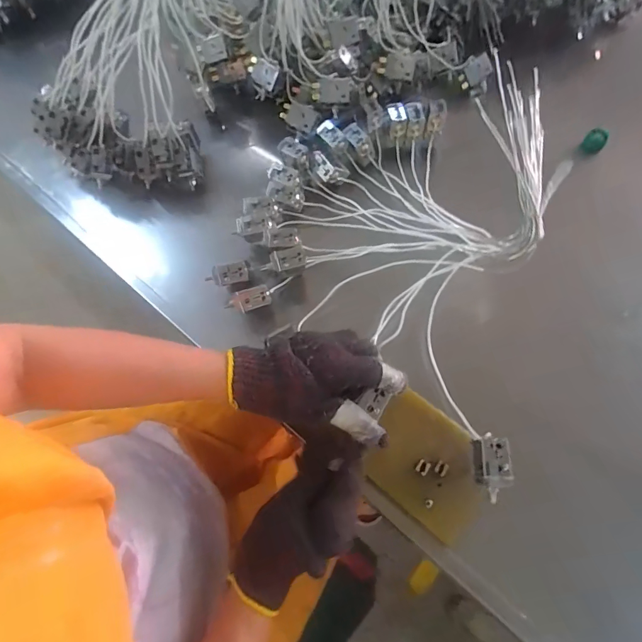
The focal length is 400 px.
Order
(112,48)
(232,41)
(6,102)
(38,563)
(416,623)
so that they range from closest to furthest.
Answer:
(38,563) → (112,48) → (232,41) → (6,102) → (416,623)

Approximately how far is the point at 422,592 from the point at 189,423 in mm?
939

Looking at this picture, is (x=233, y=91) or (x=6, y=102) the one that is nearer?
(x=233, y=91)

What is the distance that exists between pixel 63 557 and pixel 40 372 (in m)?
0.137

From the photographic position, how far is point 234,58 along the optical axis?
2.098 ft

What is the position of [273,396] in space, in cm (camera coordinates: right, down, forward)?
(-4.0, 6.4, 33.7)

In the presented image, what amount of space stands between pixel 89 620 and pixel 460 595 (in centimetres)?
106.0

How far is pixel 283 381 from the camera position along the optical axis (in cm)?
33.7

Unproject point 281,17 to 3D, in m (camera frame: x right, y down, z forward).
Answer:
(-0.058, -0.444, 0.588)

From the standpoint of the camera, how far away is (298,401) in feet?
1.104

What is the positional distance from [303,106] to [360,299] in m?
0.315

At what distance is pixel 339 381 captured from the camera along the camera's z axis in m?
0.338

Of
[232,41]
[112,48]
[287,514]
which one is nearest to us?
[287,514]

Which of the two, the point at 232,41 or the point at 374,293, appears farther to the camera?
the point at 232,41

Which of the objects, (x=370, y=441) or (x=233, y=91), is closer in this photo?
(x=370, y=441)

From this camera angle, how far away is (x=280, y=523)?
1.084ft

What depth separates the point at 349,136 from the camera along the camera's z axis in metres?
0.568

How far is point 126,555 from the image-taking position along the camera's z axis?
0.292 m

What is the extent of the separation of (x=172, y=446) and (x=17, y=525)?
234 millimetres

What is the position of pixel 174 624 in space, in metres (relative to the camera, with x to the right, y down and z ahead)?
(-0.115, 0.238, 0.315)

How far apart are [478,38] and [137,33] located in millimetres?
591

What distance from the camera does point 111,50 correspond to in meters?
0.513

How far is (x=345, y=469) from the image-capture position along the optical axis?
33.6 centimetres
